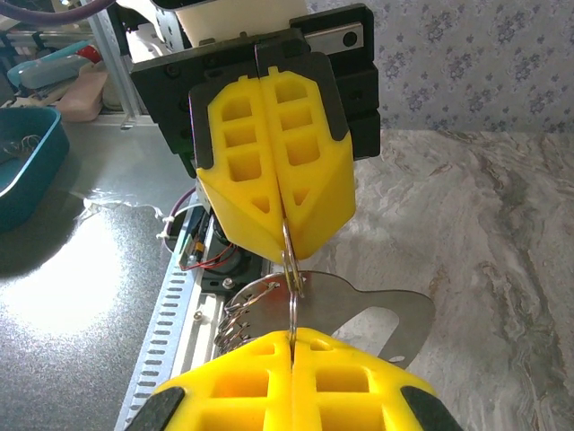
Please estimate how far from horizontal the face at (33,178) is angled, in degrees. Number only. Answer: 78
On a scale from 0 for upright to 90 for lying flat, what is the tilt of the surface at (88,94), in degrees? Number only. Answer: 89
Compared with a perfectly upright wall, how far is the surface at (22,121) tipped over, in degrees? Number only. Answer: 18
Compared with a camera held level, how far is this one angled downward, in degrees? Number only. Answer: 47
